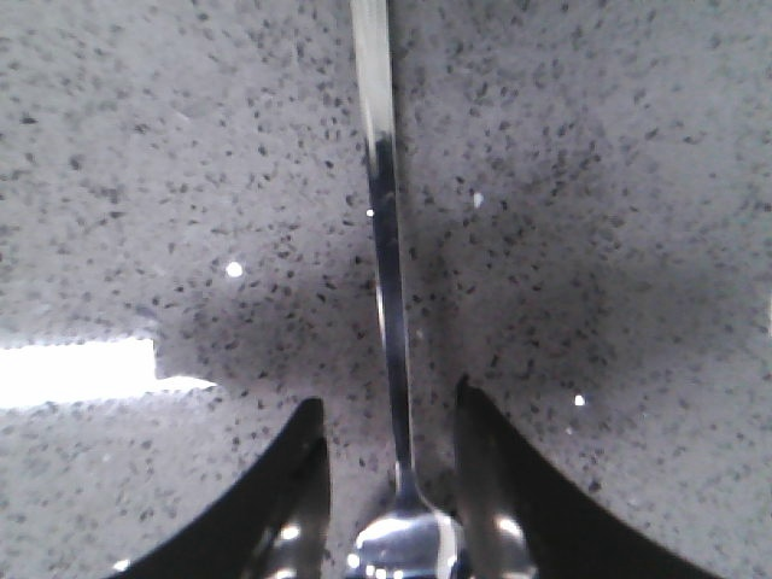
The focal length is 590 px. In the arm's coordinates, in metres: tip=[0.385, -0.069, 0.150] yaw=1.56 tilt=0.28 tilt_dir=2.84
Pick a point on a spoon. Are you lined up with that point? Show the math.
Spoon: pixel (389, 303)
Going straight down, the gripper lands at: (384, 386)
Gap right in the image ≈ 0.002 m
Gap up in the image ≈ 0.022 m
Image right, in the arm's axes = (cos(yaw), sin(yaw)) = (cos(1.56), sin(1.56)) = (0.011, 1.000)
Image up, in the arm's axes = (-sin(yaw), cos(yaw)) = (-1.000, 0.011)
Move = gap right * image right + gap up * image up = 0.002 * (0.011, 1.000) + 0.022 * (-1.000, 0.011) = (-0.022, 0.002) m
Target = tip + move = (0.385, -0.069) + (-0.022, 0.002) = (0.363, -0.067) m
Length of the move = sqrt((-0.022)^2 + 0.002^2) = 0.022 m
Lined up (within 0.02 m)? 0.022 >= 0.02, so no
